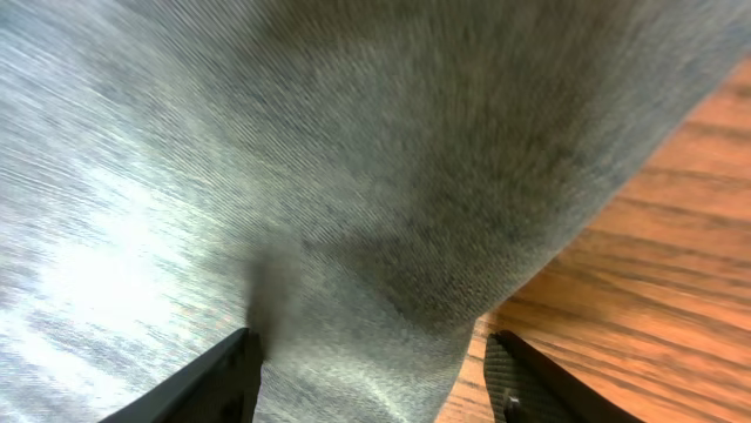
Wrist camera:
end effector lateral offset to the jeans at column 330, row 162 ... Left: 0.9 cm.
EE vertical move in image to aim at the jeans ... Up.
